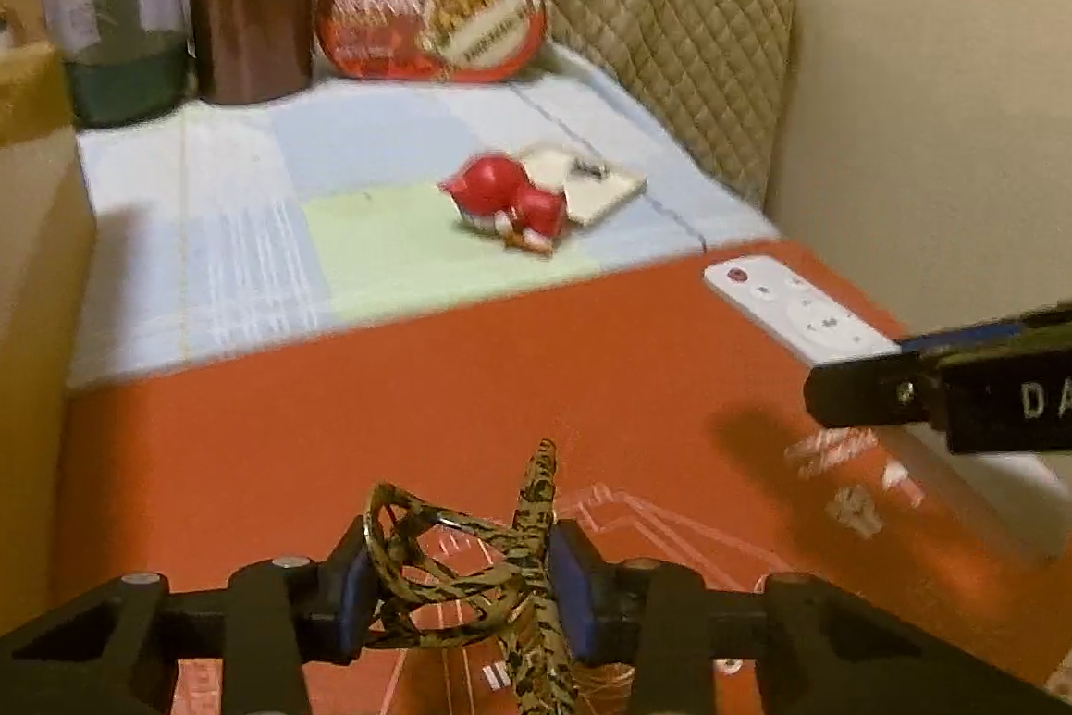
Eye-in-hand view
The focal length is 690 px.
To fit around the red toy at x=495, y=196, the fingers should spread 4 cm.
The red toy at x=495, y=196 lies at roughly 38 cm from the camera.
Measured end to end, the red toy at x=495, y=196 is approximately 7 cm.
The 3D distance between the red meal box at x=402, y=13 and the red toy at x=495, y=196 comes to 30 cm.
